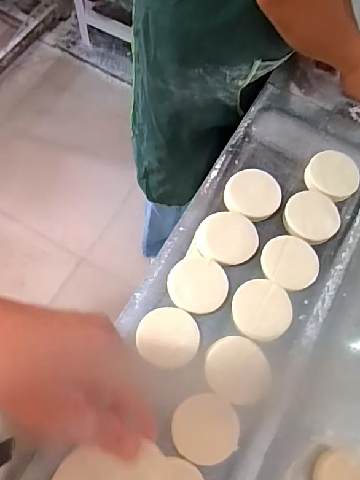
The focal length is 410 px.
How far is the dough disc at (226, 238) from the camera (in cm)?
62.6
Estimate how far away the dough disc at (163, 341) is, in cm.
57.0
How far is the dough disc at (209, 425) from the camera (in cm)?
53.7
